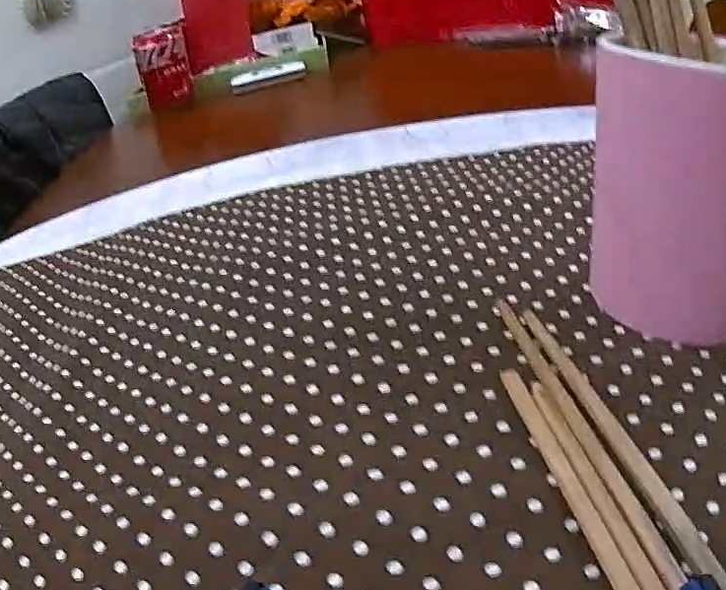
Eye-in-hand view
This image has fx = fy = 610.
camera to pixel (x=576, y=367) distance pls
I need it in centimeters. 20.7
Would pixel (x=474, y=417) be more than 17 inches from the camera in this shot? No
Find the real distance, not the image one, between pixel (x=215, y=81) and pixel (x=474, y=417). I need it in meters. 0.736
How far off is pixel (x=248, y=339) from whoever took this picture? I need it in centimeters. 25.9
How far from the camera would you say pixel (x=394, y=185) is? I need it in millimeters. 370
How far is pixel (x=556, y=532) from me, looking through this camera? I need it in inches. 6.0
